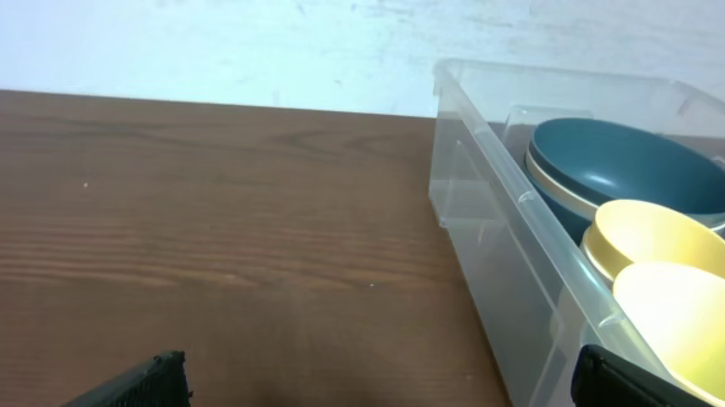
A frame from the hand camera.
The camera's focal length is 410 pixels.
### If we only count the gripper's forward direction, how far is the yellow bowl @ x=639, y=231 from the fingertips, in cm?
15

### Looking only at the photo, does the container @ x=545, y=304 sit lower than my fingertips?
No.

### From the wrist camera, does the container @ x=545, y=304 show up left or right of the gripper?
right

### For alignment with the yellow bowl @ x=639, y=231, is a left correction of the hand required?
No.

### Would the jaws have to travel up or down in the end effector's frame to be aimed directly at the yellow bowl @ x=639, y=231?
down

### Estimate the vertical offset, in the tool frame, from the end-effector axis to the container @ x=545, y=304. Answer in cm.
down: 6

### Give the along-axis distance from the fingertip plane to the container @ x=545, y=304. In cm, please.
10

